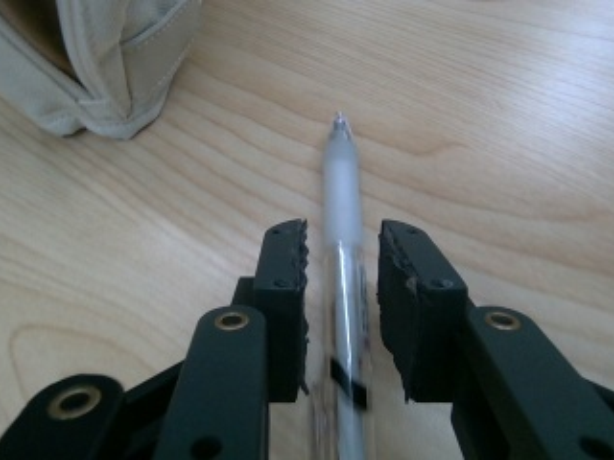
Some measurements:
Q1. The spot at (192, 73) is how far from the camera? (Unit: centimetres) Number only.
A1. 16.8

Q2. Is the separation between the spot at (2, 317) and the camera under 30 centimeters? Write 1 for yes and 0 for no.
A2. 1

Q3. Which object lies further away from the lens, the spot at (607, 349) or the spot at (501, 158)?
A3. spot at (501, 158)

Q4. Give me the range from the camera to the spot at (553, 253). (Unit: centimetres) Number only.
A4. 12.5

